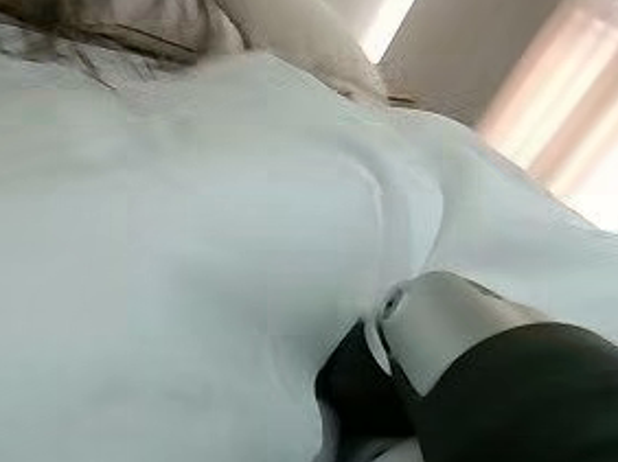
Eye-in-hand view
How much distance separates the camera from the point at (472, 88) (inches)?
The point at (472, 88) sits about 103.4 in away.

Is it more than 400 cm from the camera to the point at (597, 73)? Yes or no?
No.

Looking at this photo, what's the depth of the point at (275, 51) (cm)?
Looks like 124.4 cm.

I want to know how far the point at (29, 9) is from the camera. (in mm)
Estimated at 888 mm.

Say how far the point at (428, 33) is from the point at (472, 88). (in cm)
Looks like 30.1 cm.

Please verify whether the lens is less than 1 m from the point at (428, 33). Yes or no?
No.

